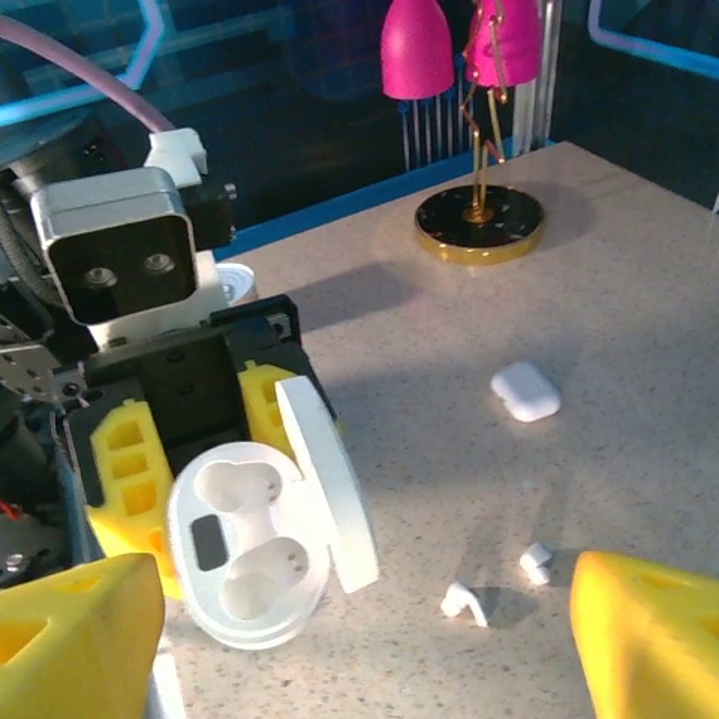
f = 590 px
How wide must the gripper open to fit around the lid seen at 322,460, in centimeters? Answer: My estimate is 1 cm.
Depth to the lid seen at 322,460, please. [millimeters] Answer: Somewhere near 138 mm.
